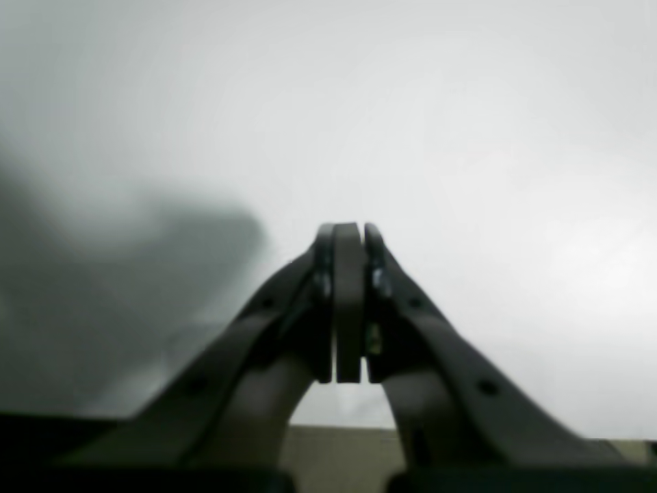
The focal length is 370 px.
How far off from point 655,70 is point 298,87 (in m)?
0.16

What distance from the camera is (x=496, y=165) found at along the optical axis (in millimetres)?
170

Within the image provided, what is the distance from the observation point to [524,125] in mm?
168

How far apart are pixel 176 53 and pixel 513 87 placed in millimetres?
156

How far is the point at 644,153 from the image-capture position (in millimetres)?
162

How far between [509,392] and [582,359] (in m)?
0.15

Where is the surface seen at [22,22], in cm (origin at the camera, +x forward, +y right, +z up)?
(17.6, -14.2, 10.4)

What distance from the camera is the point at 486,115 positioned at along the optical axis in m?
0.17

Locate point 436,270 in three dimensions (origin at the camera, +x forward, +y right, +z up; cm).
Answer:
(17.6, 5.2, -1.2)

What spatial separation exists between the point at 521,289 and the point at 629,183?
68 millimetres

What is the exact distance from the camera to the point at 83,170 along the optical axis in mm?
182

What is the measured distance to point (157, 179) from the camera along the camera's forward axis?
0.18 meters

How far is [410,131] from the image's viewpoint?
173mm

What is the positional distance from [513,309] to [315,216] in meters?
0.10

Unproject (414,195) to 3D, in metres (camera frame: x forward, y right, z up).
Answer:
(0.175, 0.041, 0.024)

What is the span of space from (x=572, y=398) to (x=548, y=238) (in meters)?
0.08

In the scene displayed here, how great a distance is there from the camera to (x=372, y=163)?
175mm

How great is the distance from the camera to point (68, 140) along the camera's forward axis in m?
0.18
